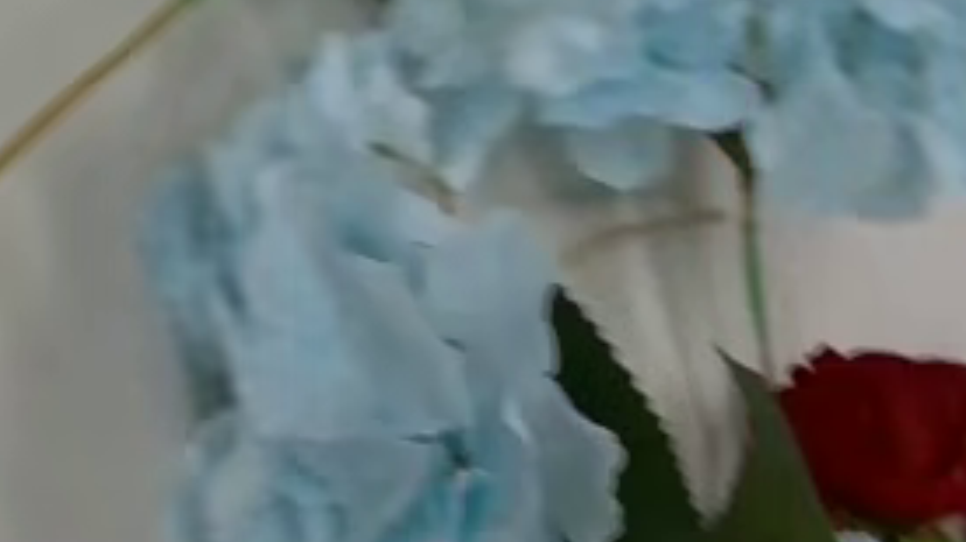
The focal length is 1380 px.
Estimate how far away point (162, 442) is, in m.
0.331
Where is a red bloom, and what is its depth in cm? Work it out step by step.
Pixel: (883, 438)
Edges: (881, 522), (887, 354)
Span in the image = √((887 - 881)² + (522 - 354)²) = 168 px
Physical span ≈ 5.9 cm
Depth = focal length · physical span / span in the image = 1380 · 5.9 / 168 = 48.5 cm
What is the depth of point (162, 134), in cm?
34.2
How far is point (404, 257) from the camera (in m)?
0.299
